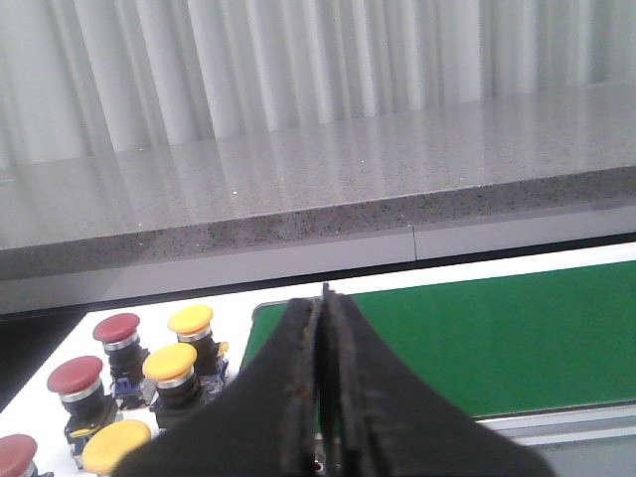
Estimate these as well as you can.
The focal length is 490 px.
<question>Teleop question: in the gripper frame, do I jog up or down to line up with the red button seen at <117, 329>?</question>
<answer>Down.</answer>
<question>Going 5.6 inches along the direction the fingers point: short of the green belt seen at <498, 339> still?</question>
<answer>Yep.</answer>
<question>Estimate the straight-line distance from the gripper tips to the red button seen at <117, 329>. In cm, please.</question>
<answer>~34.4 centimetres.</answer>
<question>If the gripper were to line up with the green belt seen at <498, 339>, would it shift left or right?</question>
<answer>Right.</answer>
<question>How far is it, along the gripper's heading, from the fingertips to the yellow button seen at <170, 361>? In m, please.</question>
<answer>~0.202 metres.</answer>
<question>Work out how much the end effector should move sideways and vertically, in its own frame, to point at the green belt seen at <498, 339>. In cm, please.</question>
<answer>Right 12.3 centimetres; down 12.0 centimetres.</answer>
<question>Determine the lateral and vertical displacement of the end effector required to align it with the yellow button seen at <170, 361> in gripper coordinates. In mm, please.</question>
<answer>Left 104 millimetres; down 150 millimetres.</answer>
